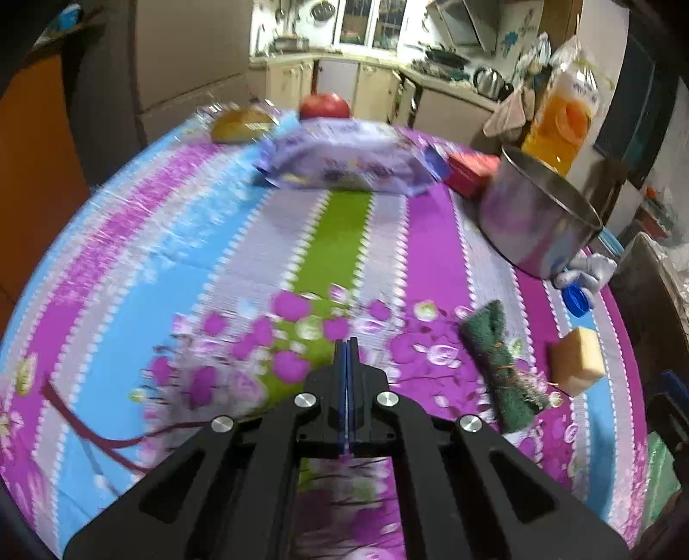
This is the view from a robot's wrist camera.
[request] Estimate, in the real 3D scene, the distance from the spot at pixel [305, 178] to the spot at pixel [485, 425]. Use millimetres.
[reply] Roughly 252 millimetres.
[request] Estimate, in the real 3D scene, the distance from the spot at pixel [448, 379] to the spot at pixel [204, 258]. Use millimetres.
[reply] Roughly 200 millimetres.
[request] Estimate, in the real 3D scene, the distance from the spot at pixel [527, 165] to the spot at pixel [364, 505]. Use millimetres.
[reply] Roughly 378 millimetres.
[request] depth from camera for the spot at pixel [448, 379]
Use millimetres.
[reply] Around 156 millimetres.
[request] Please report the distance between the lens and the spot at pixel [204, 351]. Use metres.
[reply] Somewhere near 0.144 metres.
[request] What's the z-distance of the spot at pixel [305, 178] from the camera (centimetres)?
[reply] I'd say 24.9 centimetres.
